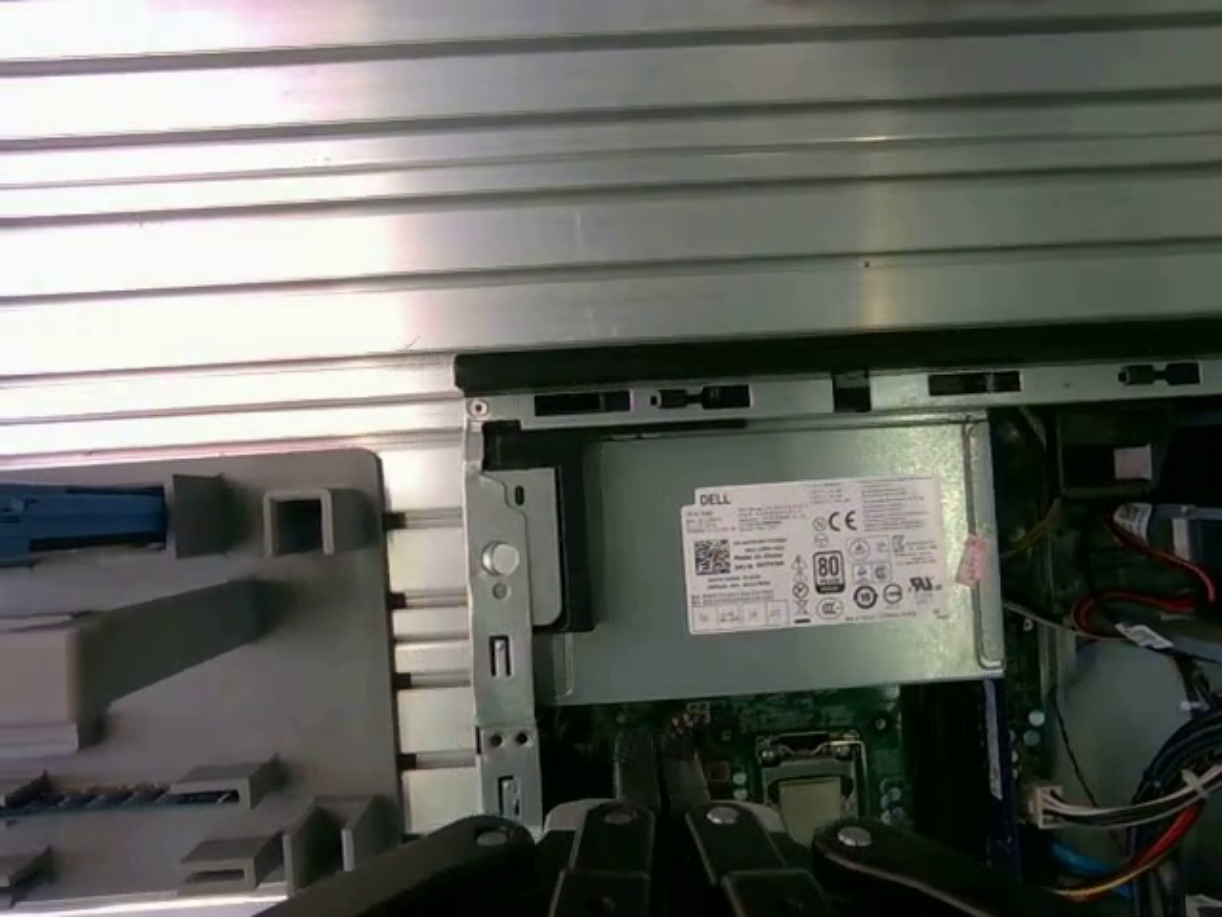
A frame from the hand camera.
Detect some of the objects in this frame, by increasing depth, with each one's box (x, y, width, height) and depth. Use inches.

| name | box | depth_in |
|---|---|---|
| blue tool | [0, 483, 168, 81] | 10.0 |
| green circuit board | [590, 688, 319, 135] | 13.9 |
| green circuit board | [1004, 615, 54, 164] | 14.0 |

